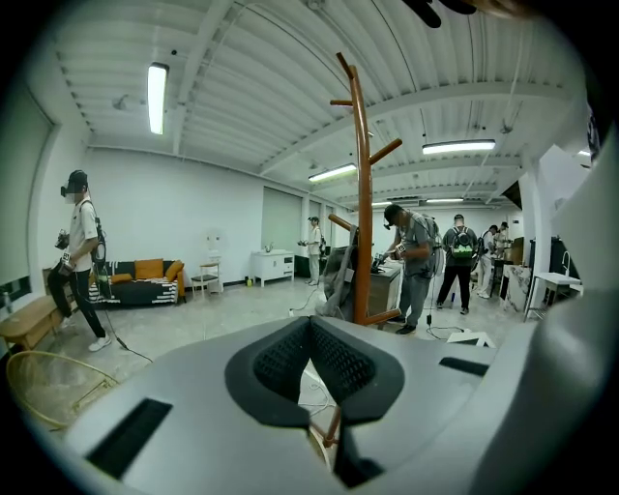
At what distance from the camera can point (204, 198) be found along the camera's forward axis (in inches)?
122.67

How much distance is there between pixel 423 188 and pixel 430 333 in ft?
17.380

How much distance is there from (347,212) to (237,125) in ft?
18.954

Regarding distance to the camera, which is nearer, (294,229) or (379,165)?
(379,165)

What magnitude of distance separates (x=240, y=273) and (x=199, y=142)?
140.99 inches

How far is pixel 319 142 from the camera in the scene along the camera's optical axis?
2.475 meters

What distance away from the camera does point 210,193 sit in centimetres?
321.2

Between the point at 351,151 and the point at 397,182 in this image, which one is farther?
the point at 397,182

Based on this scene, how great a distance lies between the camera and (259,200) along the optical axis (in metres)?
4.370

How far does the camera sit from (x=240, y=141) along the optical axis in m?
2.637

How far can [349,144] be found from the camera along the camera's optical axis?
2818 millimetres

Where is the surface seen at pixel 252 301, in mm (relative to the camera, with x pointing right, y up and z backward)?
(-1277, -1174, -2957)

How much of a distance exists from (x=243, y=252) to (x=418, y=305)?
14.125 feet

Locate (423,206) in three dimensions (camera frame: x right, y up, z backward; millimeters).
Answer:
(4809, 1775, -5295)

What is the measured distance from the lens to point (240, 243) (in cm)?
399.6

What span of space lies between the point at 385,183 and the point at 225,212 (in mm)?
5370

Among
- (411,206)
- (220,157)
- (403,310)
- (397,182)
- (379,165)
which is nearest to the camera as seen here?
(403,310)

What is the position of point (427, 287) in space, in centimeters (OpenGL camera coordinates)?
(156.3, -54.5, -164.4)

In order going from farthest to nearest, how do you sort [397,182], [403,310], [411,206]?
[411,206]
[397,182]
[403,310]

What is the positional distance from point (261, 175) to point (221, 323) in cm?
392.1

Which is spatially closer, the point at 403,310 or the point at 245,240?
the point at 403,310

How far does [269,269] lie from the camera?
13.630ft

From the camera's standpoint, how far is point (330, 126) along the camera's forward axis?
2183 mm
